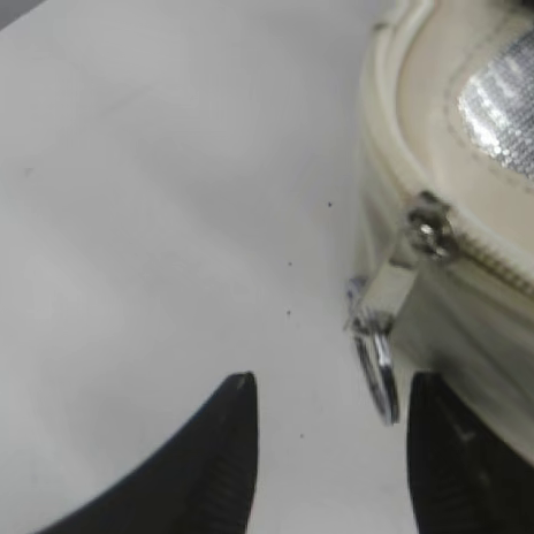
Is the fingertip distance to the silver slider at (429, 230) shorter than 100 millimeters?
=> Yes
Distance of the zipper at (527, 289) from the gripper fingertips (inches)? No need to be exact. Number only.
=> 2
